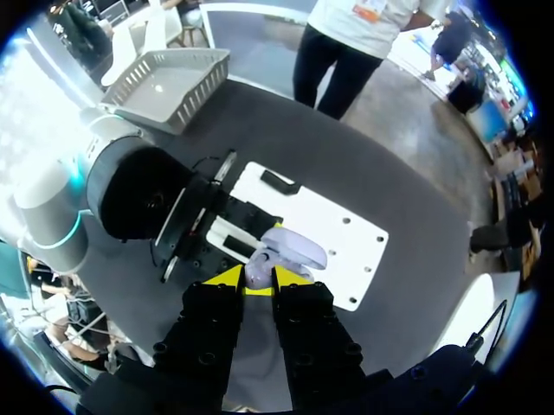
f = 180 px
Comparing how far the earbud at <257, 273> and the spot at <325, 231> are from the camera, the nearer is the earbud at <257, 273>.
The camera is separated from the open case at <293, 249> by 109mm.
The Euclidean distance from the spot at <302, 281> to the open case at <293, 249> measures 23mm.
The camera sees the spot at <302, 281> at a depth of 90mm.
